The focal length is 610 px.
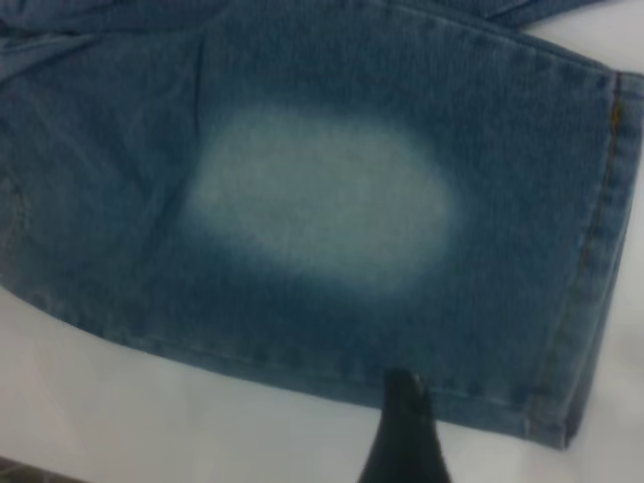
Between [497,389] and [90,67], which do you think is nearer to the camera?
[497,389]

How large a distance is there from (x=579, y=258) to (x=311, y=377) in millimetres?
160

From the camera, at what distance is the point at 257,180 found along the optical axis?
385mm

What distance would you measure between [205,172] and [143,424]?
16.6 cm

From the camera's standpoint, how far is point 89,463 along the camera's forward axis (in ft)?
1.32

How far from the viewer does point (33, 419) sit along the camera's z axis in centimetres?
42.5

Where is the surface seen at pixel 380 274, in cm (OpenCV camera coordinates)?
(3.7, 1.6, 35.3)

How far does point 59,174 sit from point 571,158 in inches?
13.42

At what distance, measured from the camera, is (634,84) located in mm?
326

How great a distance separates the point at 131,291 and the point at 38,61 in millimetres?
198

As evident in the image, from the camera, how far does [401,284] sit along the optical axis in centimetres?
34.8

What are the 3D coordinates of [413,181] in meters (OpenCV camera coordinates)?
(0.056, -0.038, 0.354)

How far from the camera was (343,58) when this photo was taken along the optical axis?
0.38 meters

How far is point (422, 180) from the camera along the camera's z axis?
35.2 centimetres

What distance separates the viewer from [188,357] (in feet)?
1.26

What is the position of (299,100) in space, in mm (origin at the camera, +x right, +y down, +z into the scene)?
(-11, -92, 381)

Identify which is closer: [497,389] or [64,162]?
[497,389]

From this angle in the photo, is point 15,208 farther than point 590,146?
Yes

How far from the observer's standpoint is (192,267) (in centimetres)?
39.4

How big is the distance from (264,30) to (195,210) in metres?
0.12

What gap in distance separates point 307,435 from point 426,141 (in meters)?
0.18
